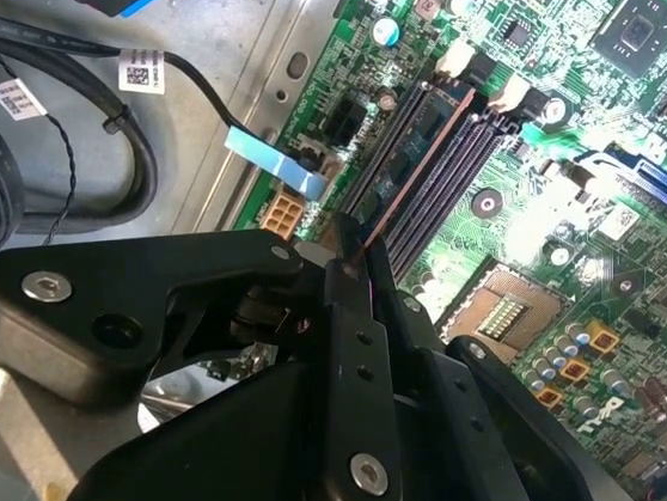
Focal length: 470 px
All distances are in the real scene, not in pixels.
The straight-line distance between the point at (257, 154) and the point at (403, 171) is 0.05 metres.
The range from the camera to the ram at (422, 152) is 0.16 metres.
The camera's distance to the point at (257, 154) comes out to 0.15 metres.
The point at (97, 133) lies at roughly 0.18 metres from the camera.
